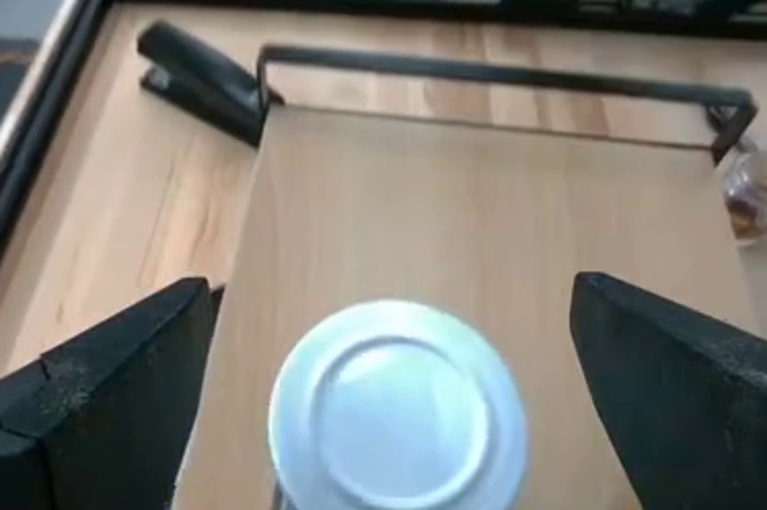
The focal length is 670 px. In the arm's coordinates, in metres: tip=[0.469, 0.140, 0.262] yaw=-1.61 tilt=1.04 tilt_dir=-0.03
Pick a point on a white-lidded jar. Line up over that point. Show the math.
White-lidded jar: at (393, 414)
Spot straight below the gripper: (391, 340)
Error right in the picture ≈ 0.000 m
Error up in the picture ≈ -0.013 m
Picture right, in the arm's axes = (cos(yaw), sin(yaw)) = (cos(-1.61), sin(-1.61)) = (-0.039, -0.999)
Picture up, in the arm's axes = (-sin(yaw), cos(yaw)) = (0.999, -0.039)
Move = error right * picture right + error up * picture up = 0.000 * (-0.039, -0.999) + (-0.013) * (0.999, -0.039) = (-0.013, 0.001) m
Goal = tip + move = (0.469, 0.140) + (-0.013, 0.001) = (0.456, 0.141) m
Distance to move = sqrt((-0.013)^2 + 0.001^2) = 0.013 m
Lined up already (within 0.02 m)? 0.013 < 0.02, so yes
